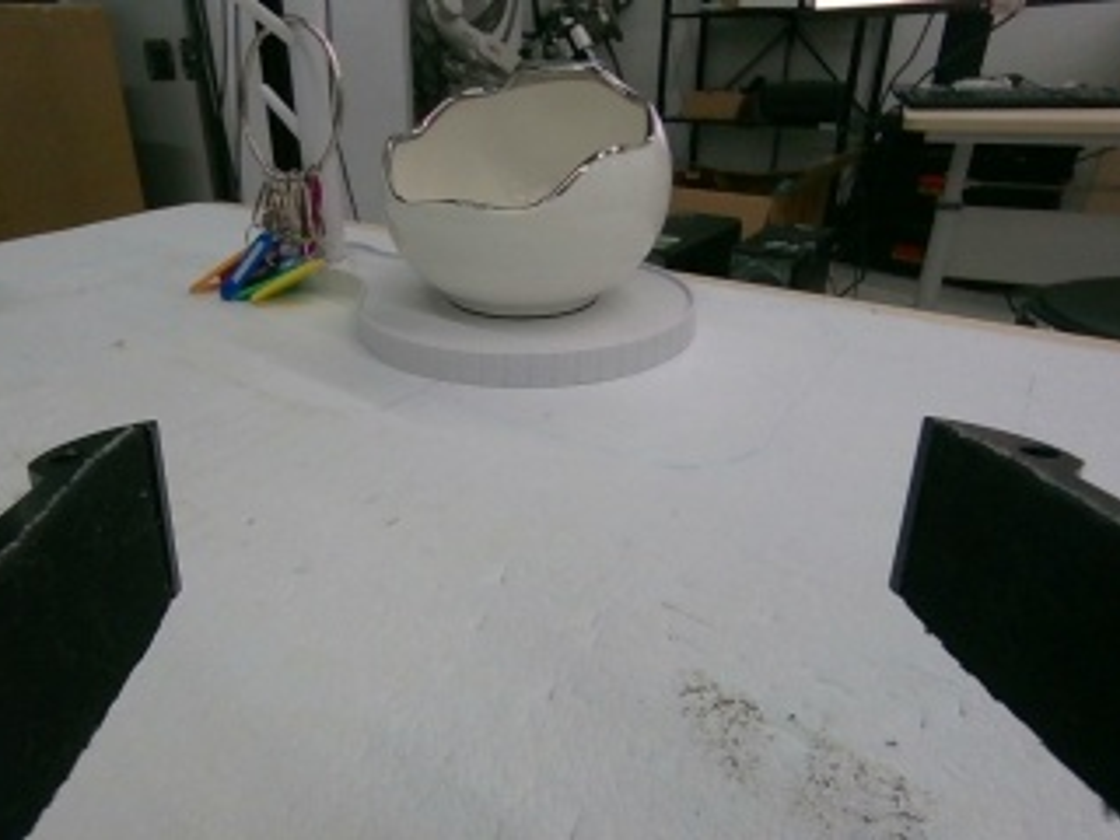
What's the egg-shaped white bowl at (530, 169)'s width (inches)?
4.9 in
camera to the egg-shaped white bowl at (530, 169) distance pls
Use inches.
15.6 in
